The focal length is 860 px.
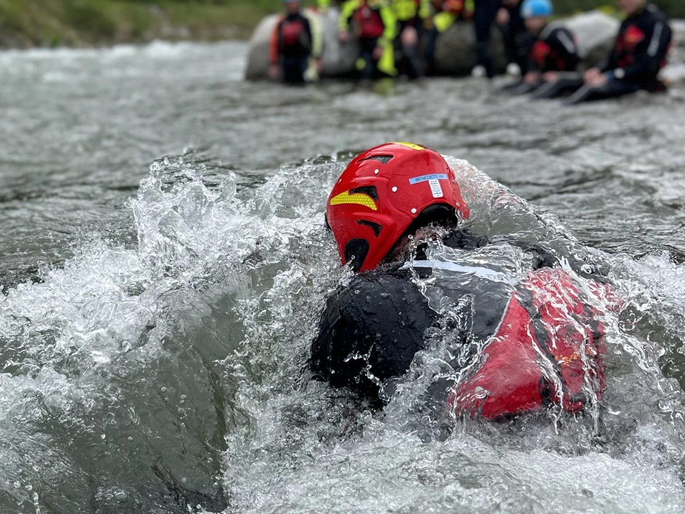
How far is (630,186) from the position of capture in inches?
234

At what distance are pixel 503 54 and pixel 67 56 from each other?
11.9 metres

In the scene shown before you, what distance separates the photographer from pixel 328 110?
1045cm

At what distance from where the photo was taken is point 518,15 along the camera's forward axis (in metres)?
13.7

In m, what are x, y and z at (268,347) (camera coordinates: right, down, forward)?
(-0.31, 0.38, 3.57)

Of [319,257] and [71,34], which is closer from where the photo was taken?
[319,257]

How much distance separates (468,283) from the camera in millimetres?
2898

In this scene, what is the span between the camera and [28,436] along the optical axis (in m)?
3.01

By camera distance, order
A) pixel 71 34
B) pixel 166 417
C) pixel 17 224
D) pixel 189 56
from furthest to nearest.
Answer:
pixel 71 34 → pixel 189 56 → pixel 17 224 → pixel 166 417

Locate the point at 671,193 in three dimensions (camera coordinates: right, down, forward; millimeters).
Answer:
(2101, -401, 5677)

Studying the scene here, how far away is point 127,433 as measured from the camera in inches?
123

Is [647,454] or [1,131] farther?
[1,131]

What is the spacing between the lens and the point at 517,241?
3.34m

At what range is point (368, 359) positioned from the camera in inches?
113

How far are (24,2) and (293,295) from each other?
97.4 feet

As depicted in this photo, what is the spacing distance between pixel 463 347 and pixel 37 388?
5.27 ft

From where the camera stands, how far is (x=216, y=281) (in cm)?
378

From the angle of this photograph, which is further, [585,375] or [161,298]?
[161,298]

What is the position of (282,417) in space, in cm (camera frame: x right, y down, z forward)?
(-23, 61, 323)

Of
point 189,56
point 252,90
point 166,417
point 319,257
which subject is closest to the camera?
point 166,417

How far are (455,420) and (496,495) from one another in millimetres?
363

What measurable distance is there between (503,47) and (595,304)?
12779mm

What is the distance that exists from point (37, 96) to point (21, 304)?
9.23 meters
